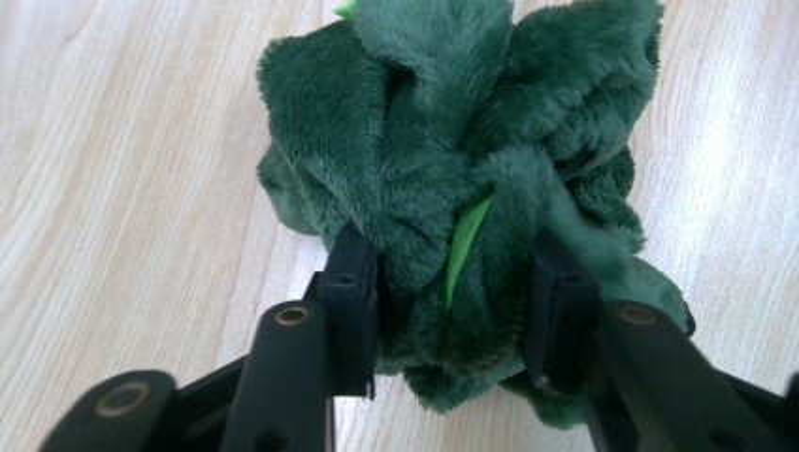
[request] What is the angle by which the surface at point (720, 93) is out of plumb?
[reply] Approximately 90°.
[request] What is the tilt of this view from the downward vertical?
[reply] Approximately 4°.
